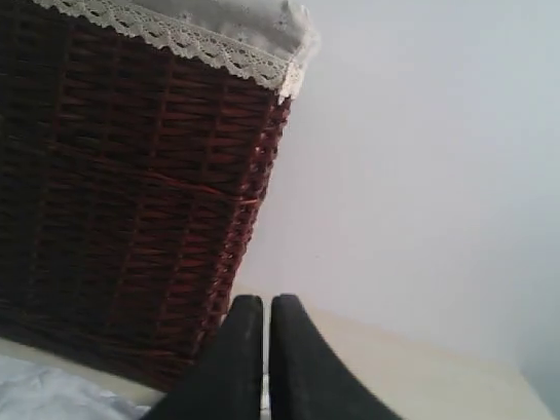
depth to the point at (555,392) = 0.751 meters.
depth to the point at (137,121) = 0.403 meters.
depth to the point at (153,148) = 0.411 meters.
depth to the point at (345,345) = 0.676 meters.
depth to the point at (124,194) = 0.426 meters.
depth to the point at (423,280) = 0.714 meters.
